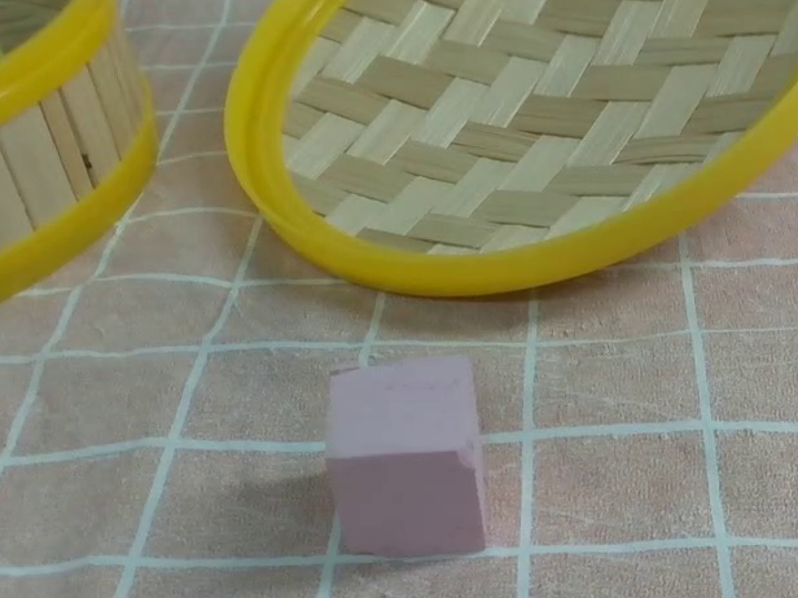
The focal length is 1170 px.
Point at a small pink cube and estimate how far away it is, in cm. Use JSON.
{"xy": [403, 425], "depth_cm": 27.0}
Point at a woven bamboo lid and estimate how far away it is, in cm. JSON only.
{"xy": [535, 78], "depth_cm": 42.4}
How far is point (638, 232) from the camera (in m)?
0.342
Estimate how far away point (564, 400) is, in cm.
32.3
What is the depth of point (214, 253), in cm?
39.0
